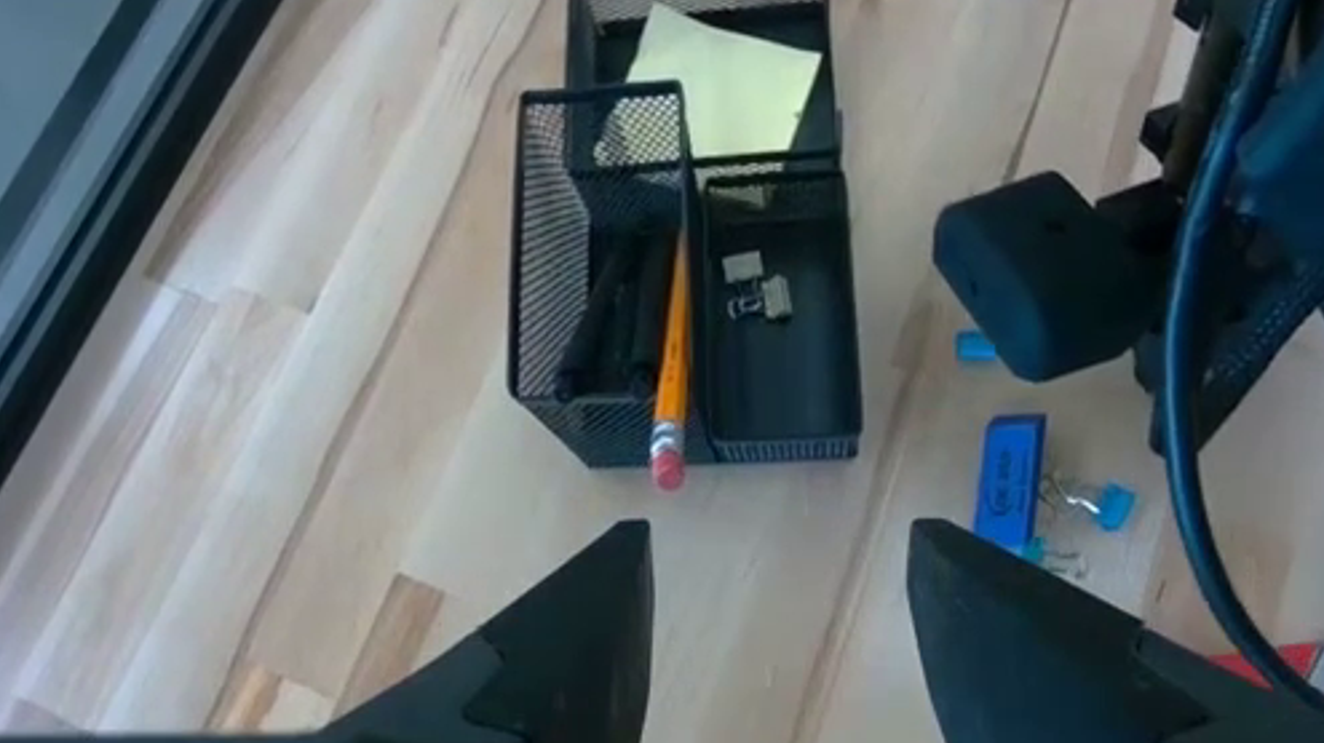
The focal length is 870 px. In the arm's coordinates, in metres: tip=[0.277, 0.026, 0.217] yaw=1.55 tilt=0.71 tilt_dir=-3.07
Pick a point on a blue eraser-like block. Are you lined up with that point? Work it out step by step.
Blue eraser-like block: pixel (1012, 450)
Spot straight below the gripper: (781, 666)
Offset right in the image ≈ 0.086 m
Offset up in the image ≈ 0.073 m
Image right, in the arm's axes = (cos(yaw), sin(yaw)) = (cos(1.55), sin(1.55)) = (0.021, 1.000)
Image up, in the arm's axes = (-sin(yaw), cos(yaw)) = (-1.000, 0.021)
Move = offset right × image right + offset up × image up = 0.086 × (0.021, 1.000) + 0.073 × (-1.000, 0.021) = (-0.071, 0.088) m
Goal = tip + move = (0.277, 0.026) + (-0.071, 0.088) = (0.206, 0.114) m
Distance to move = √((-0.071)² + 0.088²) = 0.113 m
Lined up (within 0.02 m)? 0.113 ≥ 0.02, so no
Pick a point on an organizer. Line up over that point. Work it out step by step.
Organizer: pixel (782, 396)
Spot straight below the gripper: (781, 666)
Offset right in the image ≈ 0.004 m
Offset up in the image ≈ 0.100 m
Image right, in the arm's axes = (cos(yaw), sin(yaw)) = (cos(1.55), sin(1.55)) = (0.021, 1.000)
Image up, in the arm's axes = (-sin(yaw), cos(yaw)) = (-1.000, 0.021)
Move = offset right × image right + offset up × image up = 0.004 × (0.021, 1.000) + 0.100 × (-1.000, 0.021) = (-0.100, 0.006) m
Goal = tip + move = (0.277, 0.026) + (-0.100, 0.006) = (0.177, 0.032) m
Distance to move = √((-0.100)² + 0.006²) = 0.100 m
Lined up to begin with (within 0.02 m)? 0.100 ≥ 0.02, so no
